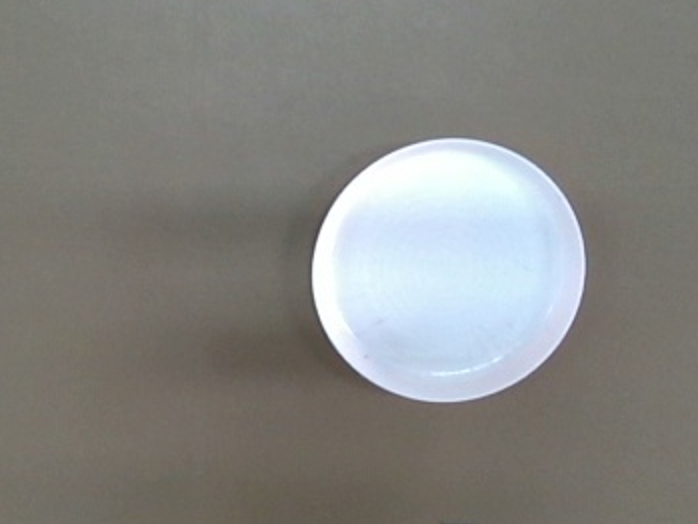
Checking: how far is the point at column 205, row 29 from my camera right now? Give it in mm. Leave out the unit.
516

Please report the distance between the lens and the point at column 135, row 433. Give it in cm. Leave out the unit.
57

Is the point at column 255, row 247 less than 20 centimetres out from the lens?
Nope

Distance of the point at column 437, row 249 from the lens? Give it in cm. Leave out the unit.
55

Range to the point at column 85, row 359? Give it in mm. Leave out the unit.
560

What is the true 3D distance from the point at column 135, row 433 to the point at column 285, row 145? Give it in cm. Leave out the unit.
24

